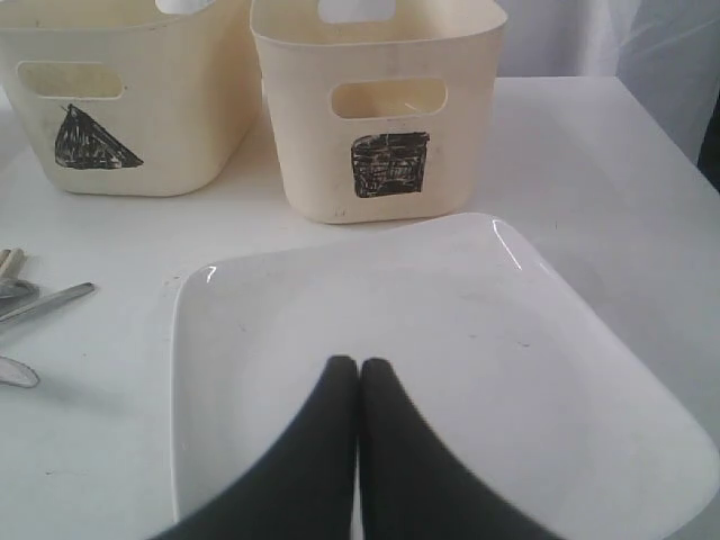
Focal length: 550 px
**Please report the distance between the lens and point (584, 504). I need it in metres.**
Close to 0.266 metres.

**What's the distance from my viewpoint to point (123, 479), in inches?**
That's 11.4 inches.

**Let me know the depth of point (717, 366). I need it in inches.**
12.9 inches, roughly.

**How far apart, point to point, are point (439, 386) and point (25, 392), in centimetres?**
Roughly 25.1 centimetres in a straight line.

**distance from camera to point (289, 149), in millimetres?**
Estimated at 423 millimetres.

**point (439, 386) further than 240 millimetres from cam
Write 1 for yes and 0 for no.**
1

